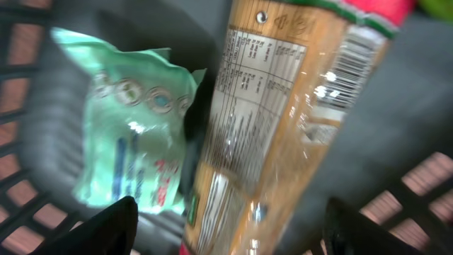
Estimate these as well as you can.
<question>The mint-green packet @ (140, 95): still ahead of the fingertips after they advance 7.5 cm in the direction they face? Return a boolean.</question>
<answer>false</answer>
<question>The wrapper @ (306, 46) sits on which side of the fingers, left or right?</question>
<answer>right</answer>
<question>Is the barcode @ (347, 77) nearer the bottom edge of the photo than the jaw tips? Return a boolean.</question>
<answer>false</answer>
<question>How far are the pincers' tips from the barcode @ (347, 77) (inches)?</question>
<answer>3 in</answer>
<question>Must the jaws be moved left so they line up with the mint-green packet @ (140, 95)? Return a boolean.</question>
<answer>true</answer>
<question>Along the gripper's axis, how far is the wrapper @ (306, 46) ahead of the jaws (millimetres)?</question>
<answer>36 mm</answer>
